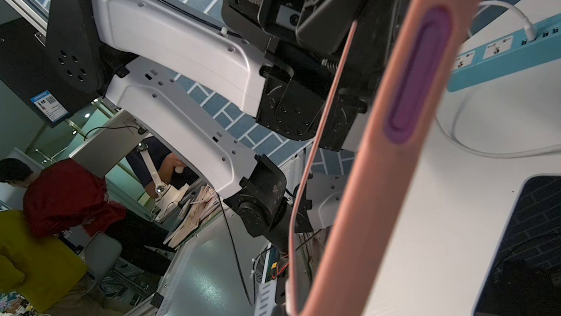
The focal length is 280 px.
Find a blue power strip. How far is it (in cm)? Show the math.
Pixel: (511, 53)
Edges: (504, 36), (518, 71)
Span in the image = √((518 − 504)² + (71 − 36)²) = 38 px
Physical span ≈ 5.2 cm
Depth = focal length × physical span ÷ span in the image = 280 × 5.2 ÷ 38 = 38.3 cm
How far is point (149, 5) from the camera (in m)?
0.293
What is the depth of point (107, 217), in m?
2.051
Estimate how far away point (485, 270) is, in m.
0.246
